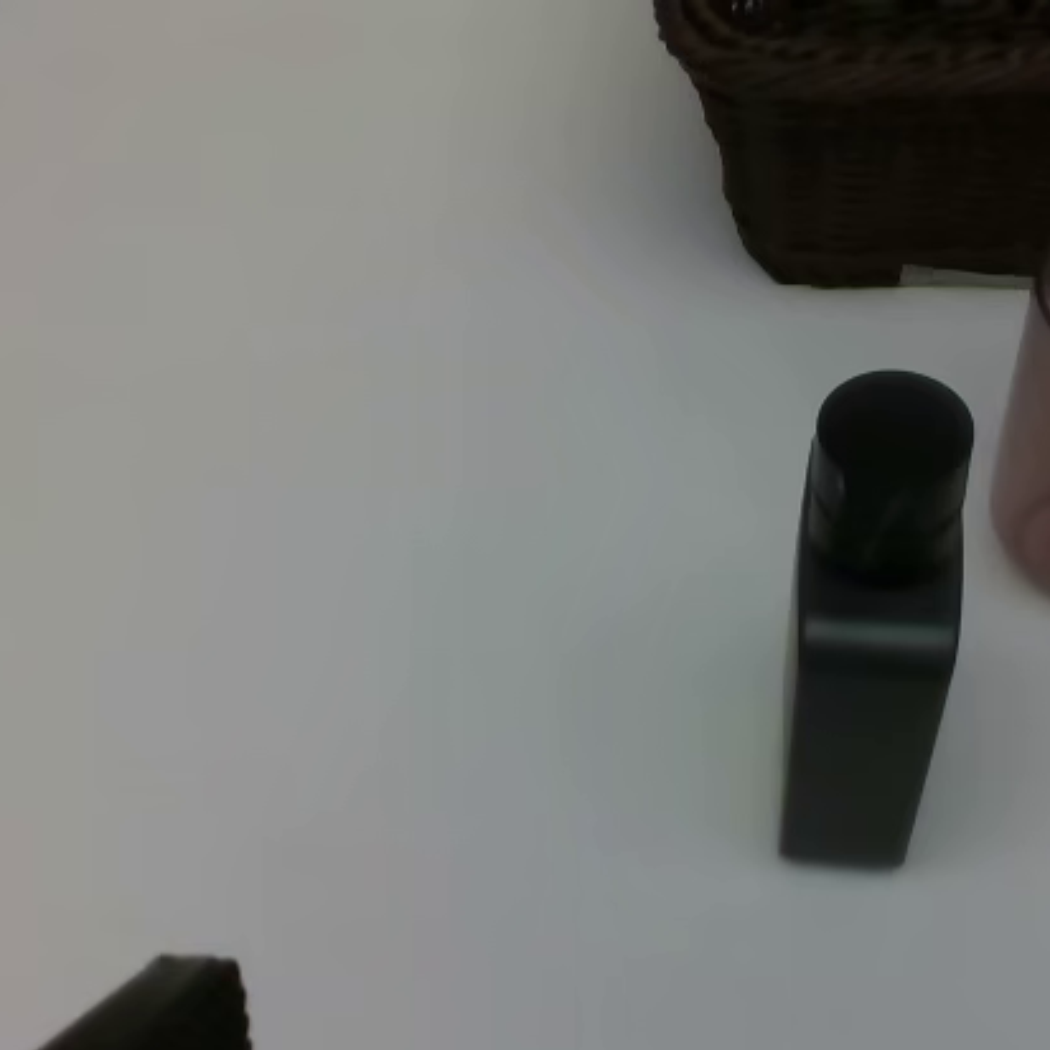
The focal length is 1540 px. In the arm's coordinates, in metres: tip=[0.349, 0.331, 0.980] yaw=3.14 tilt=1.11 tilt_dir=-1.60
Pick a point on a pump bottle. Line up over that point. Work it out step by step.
Pump bottle: pixel (873, 639)
Spot straight below the gripper: below the image
Error right in the image ≈ 0.040 m
Error up in the image ≈ 0.142 m
Image right, in the arm's axes = (cos(yaw), sin(yaw)) = (cos(3.14), sin(3.14)) = (-1.000, 0.002)
Image up, in the arm's axes = (-sin(yaw), cos(yaw)) = (-0.002, -1.000)
Move = error right × image right + error up × image up = 0.040 × (-1.000, 0.002) + 0.142 × (-0.002, -1.000) = (-0.040, -0.142) m
New position = tip + move = (0.349, 0.331) + (-0.040, -0.142) = (0.309, 0.189) m
Length of the move = √((-0.040)² + (-0.142)²) = 0.148 m
Already lined up (within 0.02 m)? 0.148 ≥ 0.02, so no
